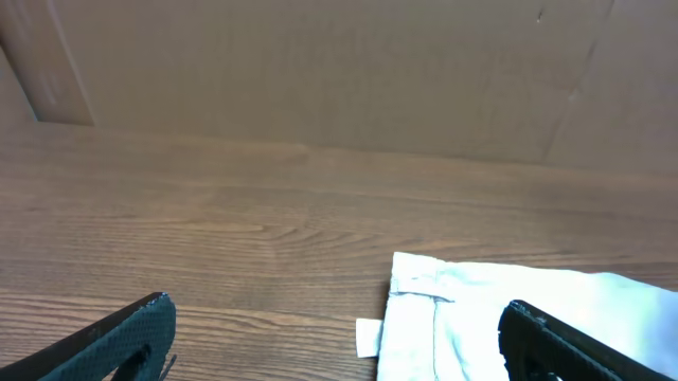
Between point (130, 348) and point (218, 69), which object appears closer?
point (130, 348)

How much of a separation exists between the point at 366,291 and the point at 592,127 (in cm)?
53.0

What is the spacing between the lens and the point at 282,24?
0.512m

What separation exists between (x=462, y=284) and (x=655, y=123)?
537mm

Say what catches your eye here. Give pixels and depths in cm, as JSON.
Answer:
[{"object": "tag", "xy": [368, 338], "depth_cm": 28.3}]

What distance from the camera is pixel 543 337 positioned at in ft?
0.250

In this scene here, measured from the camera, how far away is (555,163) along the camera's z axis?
628 millimetres

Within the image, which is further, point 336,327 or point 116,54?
point 116,54

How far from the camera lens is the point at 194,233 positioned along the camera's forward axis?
38.3 centimetres

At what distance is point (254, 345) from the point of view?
269 mm

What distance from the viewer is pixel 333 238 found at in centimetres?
39.5

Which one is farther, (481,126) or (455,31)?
(481,126)

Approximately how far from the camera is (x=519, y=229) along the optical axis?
443 mm

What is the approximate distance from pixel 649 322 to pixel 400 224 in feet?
0.819

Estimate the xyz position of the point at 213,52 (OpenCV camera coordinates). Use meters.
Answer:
(-0.198, -0.219, 0.536)

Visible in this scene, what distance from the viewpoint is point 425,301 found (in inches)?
11.78

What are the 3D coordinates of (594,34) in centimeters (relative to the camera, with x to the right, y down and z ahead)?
(38.3, -23.6, 51.1)

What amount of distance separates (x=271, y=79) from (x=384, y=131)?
0.208m
